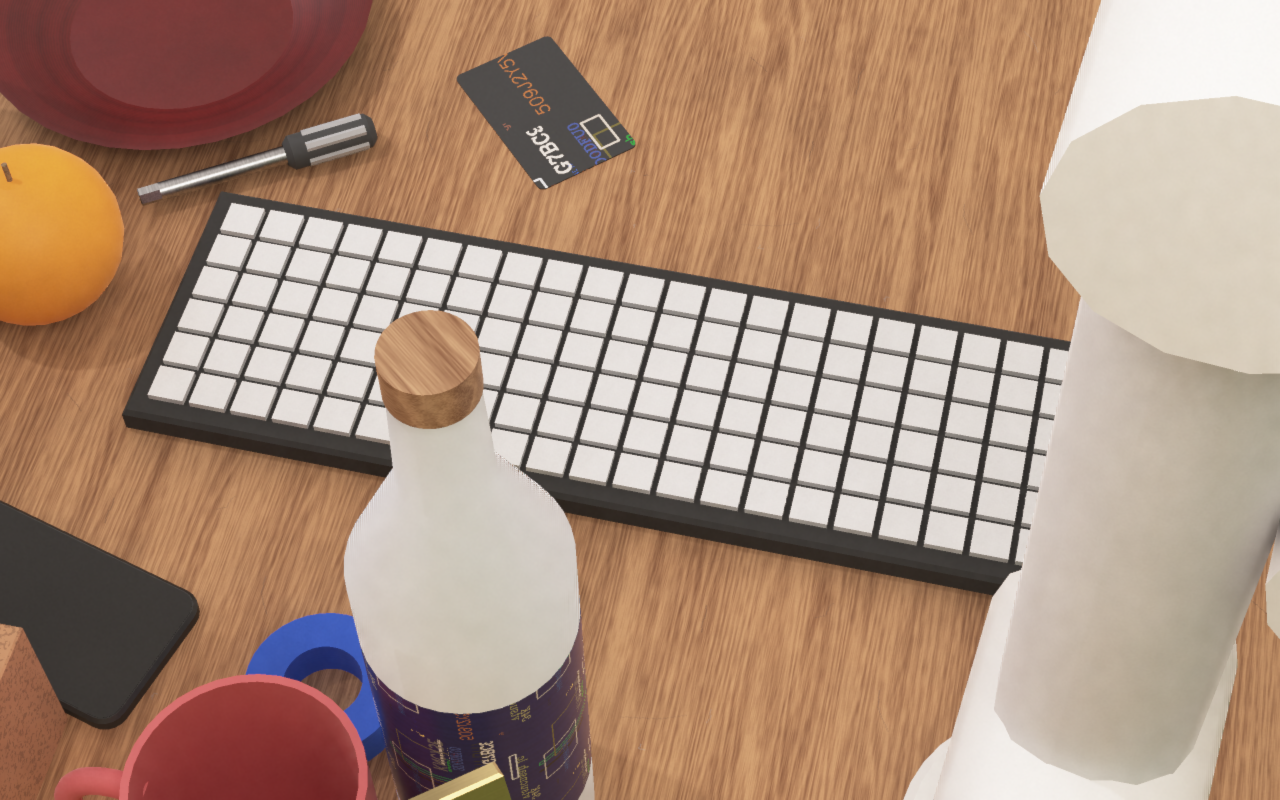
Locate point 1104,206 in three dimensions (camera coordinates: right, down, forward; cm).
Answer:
(9.9, -4.1, 47.8)

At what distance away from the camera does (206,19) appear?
3.697 ft

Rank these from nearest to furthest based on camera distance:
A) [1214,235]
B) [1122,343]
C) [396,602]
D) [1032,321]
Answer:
[1214,235], [1122,343], [396,602], [1032,321]

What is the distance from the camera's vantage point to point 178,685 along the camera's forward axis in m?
0.918

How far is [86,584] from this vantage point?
936mm

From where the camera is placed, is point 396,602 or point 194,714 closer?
point 396,602

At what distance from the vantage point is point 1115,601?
62.7 centimetres

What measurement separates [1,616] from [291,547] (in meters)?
0.122

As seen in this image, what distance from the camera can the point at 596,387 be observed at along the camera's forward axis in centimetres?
97.8

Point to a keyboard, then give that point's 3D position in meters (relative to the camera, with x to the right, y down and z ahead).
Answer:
(624,389), at (-0.007, -0.005, 0.978)

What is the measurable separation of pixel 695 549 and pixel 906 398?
0.115 m

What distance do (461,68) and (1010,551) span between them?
37.7 cm

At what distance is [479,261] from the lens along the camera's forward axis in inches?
40.13

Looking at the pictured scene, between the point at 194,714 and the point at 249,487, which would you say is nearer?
the point at 194,714

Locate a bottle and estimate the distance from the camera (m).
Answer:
(465, 586), 0.697 m

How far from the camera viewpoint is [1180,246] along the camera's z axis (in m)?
0.480

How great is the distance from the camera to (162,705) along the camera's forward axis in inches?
35.93

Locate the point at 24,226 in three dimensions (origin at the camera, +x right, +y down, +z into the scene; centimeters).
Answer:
(-26.5, -7.5, 96.7)

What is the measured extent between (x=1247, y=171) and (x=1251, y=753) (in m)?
0.490
